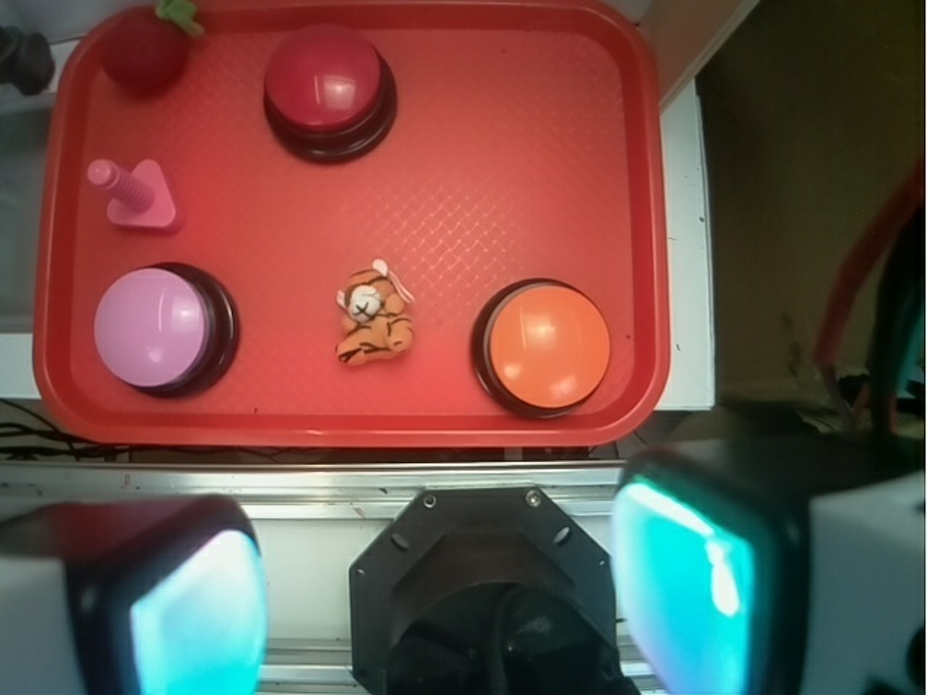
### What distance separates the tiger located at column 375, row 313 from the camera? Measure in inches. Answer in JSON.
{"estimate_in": 11.1}

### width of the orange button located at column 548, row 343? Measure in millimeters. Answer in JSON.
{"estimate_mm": 71}

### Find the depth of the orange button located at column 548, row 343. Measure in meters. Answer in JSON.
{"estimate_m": 0.277}

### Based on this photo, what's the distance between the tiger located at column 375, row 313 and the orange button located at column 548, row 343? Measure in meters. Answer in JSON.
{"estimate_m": 0.102}

